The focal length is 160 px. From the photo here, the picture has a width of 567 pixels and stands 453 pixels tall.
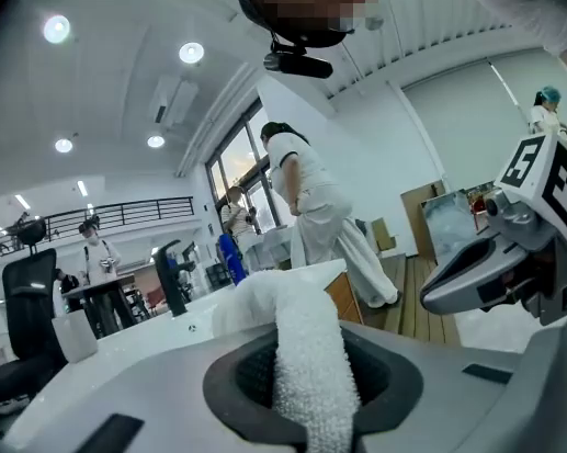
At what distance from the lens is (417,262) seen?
5.735ft

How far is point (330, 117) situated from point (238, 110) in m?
3.353

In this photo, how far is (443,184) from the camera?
1.680m

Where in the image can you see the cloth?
(309,374)

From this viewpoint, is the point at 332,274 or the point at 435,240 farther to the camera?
the point at 435,240

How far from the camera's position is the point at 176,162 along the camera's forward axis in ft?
21.918

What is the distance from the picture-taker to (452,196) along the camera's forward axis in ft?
4.221

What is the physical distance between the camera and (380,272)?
99.0cm

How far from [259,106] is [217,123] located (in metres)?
1.666

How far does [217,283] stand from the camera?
6.343 metres

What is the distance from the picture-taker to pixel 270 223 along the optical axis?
14.939 feet

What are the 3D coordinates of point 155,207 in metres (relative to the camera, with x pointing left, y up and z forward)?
(5.259, 0.840, 6.057)

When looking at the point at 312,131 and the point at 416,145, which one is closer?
the point at 416,145

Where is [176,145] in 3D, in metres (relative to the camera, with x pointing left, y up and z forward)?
(4.300, 3.254, 5.844)

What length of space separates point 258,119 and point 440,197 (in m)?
4.783

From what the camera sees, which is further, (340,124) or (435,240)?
(340,124)

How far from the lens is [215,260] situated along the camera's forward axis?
6.396 m

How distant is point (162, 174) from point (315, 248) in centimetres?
826.3
